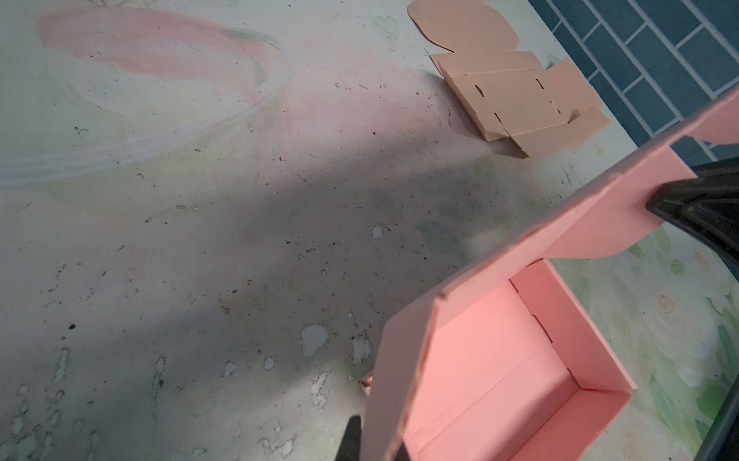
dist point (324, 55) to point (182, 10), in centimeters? roughly 13.5 centimeters
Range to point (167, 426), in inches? About 6.3 inches.
